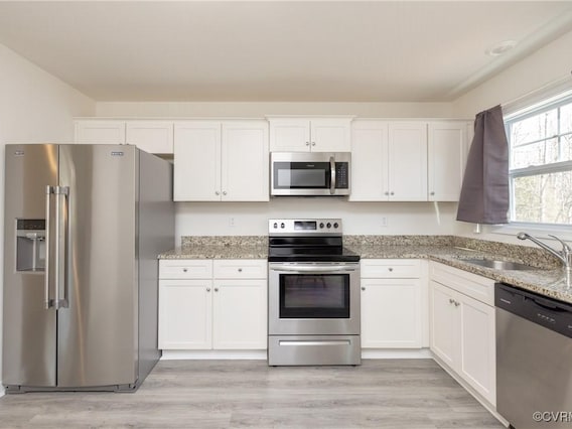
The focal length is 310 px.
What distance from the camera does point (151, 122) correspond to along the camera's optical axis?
3.01 m

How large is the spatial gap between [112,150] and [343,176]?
1.97m

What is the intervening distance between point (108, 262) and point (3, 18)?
1656mm

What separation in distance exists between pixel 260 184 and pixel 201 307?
125 cm

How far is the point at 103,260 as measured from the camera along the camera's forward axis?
2140mm

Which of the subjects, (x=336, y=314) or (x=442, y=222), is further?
(x=442, y=222)

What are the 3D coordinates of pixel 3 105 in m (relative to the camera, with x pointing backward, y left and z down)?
(-2.15, 2.01, -0.78)

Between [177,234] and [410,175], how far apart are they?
2.46 meters

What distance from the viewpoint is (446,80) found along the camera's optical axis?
2.92 metres

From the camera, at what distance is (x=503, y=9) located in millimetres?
1903

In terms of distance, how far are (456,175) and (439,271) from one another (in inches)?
43.9

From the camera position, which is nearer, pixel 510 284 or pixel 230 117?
pixel 510 284

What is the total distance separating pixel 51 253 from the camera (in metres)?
2.05

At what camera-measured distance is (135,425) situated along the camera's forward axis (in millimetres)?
1866

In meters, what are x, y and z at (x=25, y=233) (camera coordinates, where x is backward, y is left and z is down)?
(-2.12, 1.82, 0.13)

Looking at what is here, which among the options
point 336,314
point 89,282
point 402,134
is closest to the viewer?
point 89,282

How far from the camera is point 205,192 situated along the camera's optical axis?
119 inches

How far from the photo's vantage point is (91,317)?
2.13m

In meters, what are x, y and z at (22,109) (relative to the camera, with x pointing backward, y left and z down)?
(-2.34, 2.03, -0.81)

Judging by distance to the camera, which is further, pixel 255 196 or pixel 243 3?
pixel 255 196

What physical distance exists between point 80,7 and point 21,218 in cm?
143

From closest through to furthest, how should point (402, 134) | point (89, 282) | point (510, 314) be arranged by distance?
point (510, 314) → point (89, 282) → point (402, 134)

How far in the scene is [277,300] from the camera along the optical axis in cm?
263
